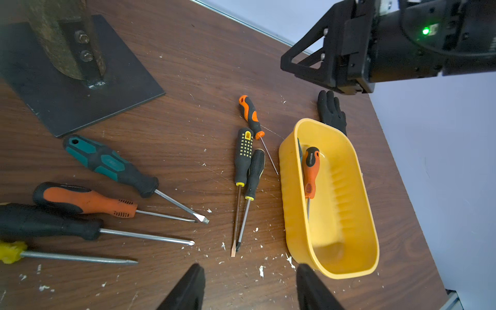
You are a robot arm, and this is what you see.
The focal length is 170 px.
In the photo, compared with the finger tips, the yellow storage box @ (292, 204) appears higher.
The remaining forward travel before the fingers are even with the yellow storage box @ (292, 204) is 16.1 cm.
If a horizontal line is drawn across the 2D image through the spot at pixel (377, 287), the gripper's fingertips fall above it.
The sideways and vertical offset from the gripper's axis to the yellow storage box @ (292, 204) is 7.0 cm to the right and 8.8 cm down.
